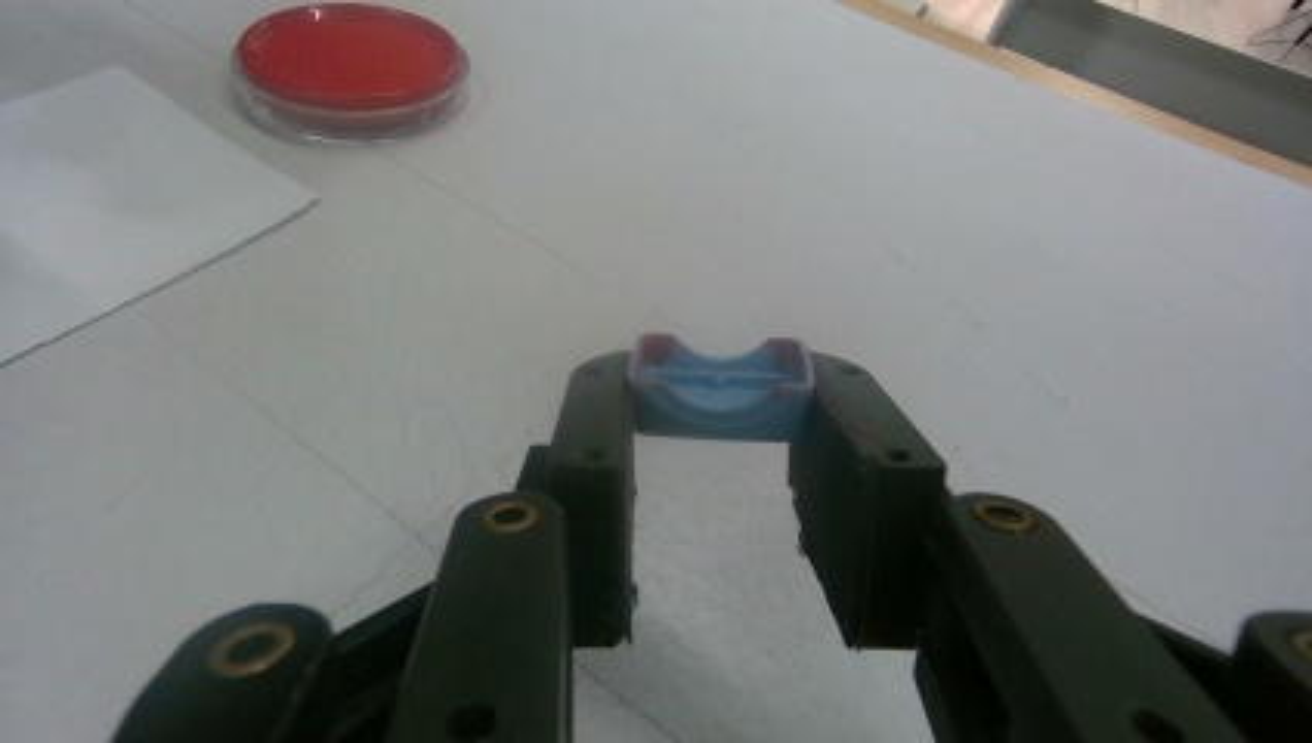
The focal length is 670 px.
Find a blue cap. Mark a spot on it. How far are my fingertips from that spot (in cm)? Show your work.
Where the fingertips would meet: pixel (707, 422), depth: about 11.2 cm
Blue cap: pixel (719, 385), depth: about 8.3 cm
Ahead = object depth - fingertip depth = 8.3 - 11.2 = -2.9 cm
Right of the fingertips: about -0.1 cm
Down from the fingertips: about -0.7 cm
Distance = sqrt(ahead^2 + right^2 + down^2) = sqrt((-2.9)^2 + (-0.1)^2 + (-0.7)^2) = 3.0 cm
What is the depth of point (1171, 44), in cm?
134.7
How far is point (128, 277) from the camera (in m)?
0.17
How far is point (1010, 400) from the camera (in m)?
0.20
